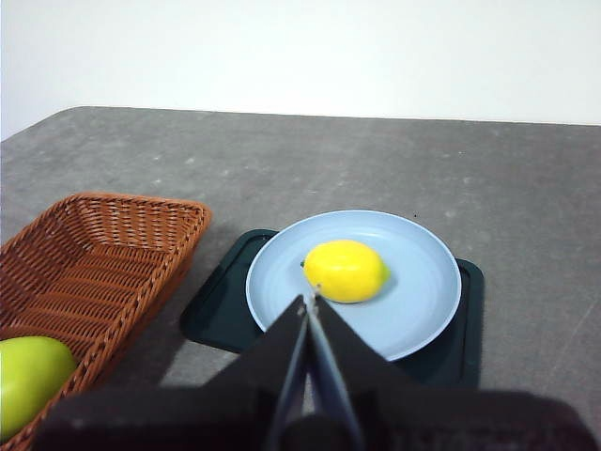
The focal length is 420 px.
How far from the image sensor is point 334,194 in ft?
1.855

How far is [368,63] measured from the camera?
706 millimetres

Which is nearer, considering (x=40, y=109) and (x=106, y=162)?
(x=106, y=162)

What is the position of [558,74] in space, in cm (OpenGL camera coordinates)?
(36.9, 22.1, -62.7)

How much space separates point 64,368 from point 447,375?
0.289m

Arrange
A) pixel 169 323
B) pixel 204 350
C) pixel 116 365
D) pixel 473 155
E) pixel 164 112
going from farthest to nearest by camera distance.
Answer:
pixel 164 112 → pixel 473 155 → pixel 169 323 → pixel 204 350 → pixel 116 365

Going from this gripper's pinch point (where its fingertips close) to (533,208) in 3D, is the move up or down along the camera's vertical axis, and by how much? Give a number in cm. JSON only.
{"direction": "up", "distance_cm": 4.9}

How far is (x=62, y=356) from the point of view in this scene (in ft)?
1.047

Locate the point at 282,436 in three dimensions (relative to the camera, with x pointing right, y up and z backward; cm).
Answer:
(-0.5, -4.1, -8.3)

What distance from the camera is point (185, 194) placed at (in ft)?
1.972

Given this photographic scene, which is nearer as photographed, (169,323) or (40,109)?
(169,323)

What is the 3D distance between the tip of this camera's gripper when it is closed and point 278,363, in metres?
0.036

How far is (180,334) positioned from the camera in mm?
395

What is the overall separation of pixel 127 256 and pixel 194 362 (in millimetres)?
178

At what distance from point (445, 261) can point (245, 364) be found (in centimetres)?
34.2

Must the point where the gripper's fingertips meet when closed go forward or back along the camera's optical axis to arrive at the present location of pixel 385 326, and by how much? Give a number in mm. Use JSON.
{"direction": "forward", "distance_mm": 246}

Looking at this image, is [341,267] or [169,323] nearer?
[341,267]

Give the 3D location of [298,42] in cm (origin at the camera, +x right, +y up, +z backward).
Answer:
(-1.7, 30.9, -72.3)

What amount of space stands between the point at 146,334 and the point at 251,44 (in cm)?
55.2

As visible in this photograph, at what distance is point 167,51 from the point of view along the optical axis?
2.662 ft

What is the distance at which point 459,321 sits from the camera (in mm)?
371

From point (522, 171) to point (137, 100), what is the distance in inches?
29.71

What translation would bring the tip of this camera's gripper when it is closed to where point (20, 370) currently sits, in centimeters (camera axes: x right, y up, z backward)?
(-19.9, -7.1, -16.9)

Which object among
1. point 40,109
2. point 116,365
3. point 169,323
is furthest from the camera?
point 40,109

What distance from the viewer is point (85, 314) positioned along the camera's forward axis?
41.5cm

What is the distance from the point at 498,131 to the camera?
664 millimetres

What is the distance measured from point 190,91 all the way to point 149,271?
50.7cm
